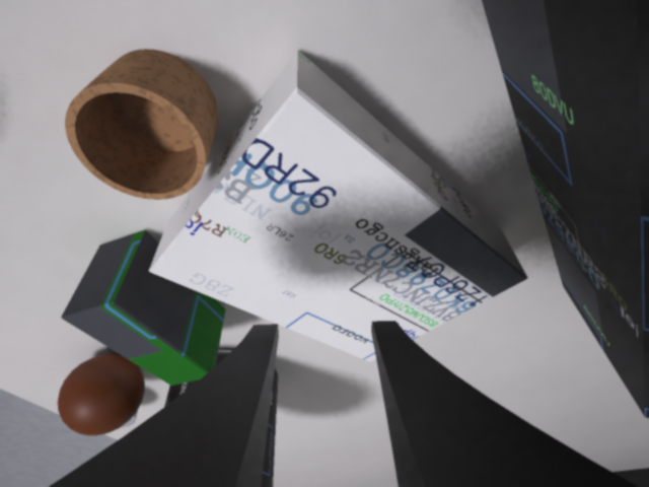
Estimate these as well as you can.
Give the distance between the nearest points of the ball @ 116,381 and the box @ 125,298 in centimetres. about 4.7 centimeters
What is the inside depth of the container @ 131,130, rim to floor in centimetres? about 2.2 centimeters
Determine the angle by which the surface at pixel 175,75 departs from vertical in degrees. about 2°
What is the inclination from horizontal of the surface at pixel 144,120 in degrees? about 0°
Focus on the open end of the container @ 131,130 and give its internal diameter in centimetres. about 3.0 centimeters
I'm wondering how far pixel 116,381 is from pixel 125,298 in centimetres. about 9.8 centimeters
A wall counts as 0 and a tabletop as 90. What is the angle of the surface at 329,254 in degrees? about 90°
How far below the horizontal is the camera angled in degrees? about 45°
